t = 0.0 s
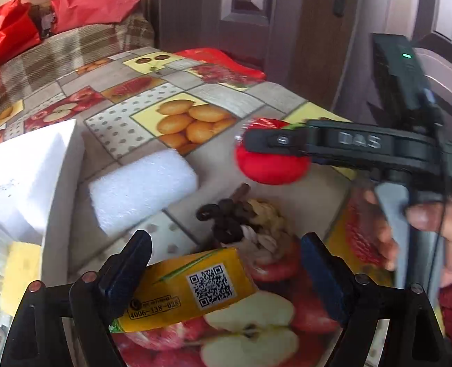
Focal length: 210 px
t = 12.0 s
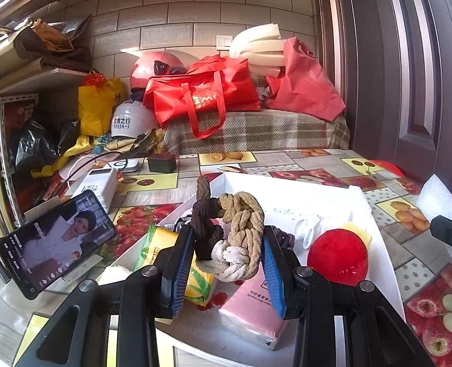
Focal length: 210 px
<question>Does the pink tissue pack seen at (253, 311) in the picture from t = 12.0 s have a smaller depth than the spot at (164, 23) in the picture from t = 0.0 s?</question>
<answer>yes</answer>
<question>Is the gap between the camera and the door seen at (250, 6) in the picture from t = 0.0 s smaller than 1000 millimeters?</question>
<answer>yes</answer>
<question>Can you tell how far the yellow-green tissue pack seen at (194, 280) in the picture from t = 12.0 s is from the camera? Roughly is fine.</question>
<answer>around 160 millimeters</answer>
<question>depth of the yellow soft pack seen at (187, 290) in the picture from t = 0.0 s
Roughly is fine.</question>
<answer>around 94 millimeters</answer>
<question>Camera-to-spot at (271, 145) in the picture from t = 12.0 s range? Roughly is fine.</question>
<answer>around 771 millimeters</answer>
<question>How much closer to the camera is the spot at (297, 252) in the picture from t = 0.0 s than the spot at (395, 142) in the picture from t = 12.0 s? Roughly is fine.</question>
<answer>550 millimeters</answer>
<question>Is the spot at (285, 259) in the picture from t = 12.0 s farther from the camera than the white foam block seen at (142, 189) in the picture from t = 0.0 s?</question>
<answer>no</answer>
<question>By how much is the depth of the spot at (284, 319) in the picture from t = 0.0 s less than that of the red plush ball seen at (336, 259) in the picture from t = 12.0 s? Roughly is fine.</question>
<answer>28 millimeters</answer>
